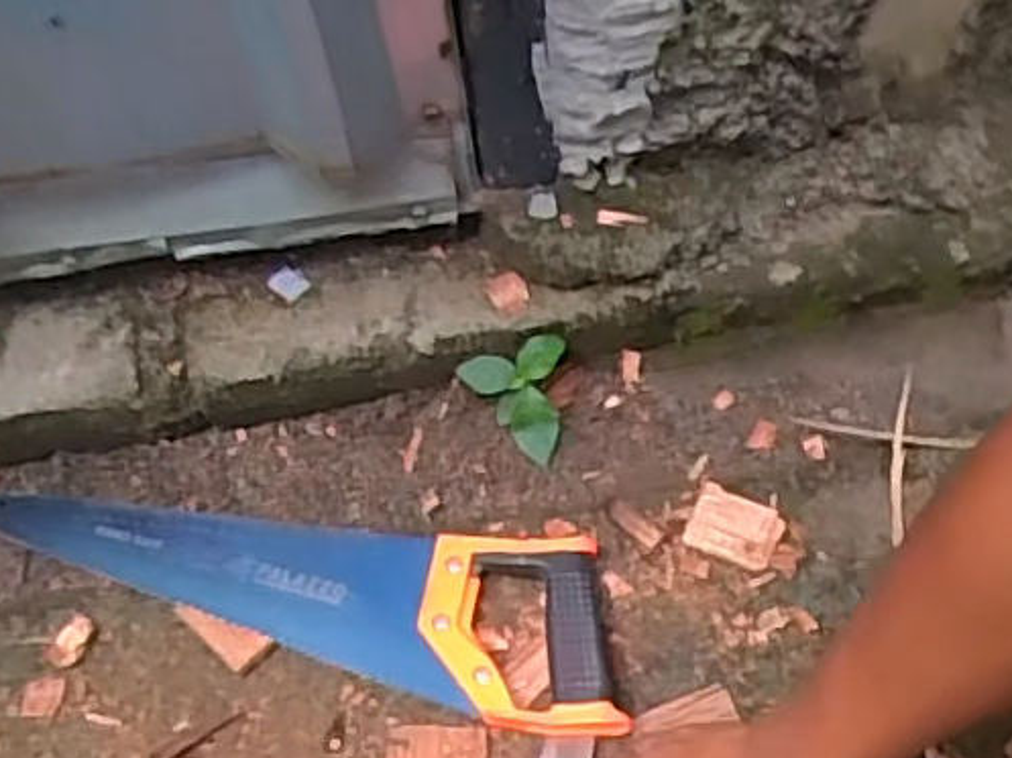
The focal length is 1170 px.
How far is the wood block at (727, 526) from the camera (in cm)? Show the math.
Opposite edges: (691, 510), (777, 547)
True span ≈ 5.9 cm
Span in the image = √((777 - 691)² + (547 - 510)²) = 94 px
Distance = focal length × true span / span in the image = 1170 × 5.9 / 94 = 73.4 cm
